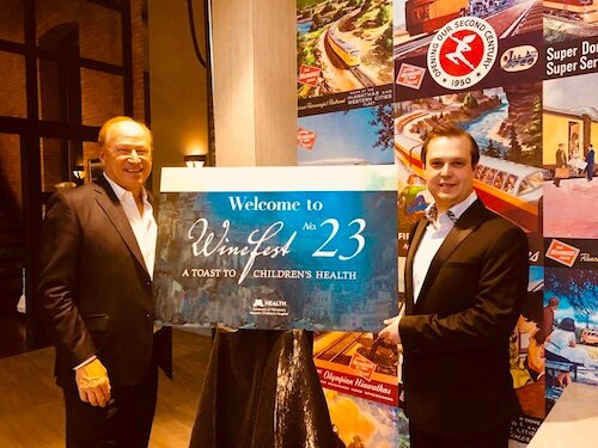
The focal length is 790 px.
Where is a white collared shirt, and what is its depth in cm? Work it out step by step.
Pixel: (435, 240)
Endpoints: (413, 299), (471, 191)
Size in pixels = √((471 − 413)² + (299 − 191)²) = 123 px
True size ≈ 38.9 cm
Distance from the camera = focal length × true size / size in pixels = 790 × 38.9 / 123 = 249.8 cm
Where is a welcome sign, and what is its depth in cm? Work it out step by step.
Pixel: (276, 246)
Endpoints: (159, 249), (396, 246)
Size in pixels = √((396 − 159)² + (249 − 246)²) = 237 px
True size ≈ 65.2 cm
Distance from the camera = focal length × true size / size in pixels = 790 × 65.2 / 237 = 217.3 cm
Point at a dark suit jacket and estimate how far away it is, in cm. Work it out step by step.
Pixel: (463, 326)
Endpoints: (449, 434), (482, 204)
Size in pixels = √((482 − 449)² + (434 − 204)²) = 232 px
True size ≈ 70.0 cm
Distance from the camera = focal length × true size / size in pixels = 790 × 70.0 / 232 = 238.4 cm
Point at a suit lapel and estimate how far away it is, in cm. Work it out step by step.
Pixel: (452, 244)
Endpoints: (415, 306), (481, 201)
Size in pixels = √((481 − 415)² + (306 − 201)²) = 124 px
True size ≈ 37.7 cm
Distance from the camera = focal length × true size / size in pixels = 790 × 37.7 / 124 = 240.2 cm
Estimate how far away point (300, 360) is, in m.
2.139
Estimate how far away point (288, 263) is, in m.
2.156
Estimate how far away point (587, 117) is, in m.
2.557
